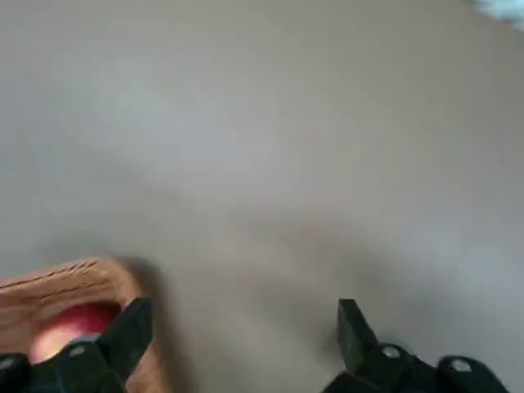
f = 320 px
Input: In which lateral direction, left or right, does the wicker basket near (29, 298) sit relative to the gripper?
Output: left
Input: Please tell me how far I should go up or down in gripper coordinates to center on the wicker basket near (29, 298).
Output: down 9.7 cm
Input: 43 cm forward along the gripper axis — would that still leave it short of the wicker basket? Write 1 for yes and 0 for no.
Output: 0
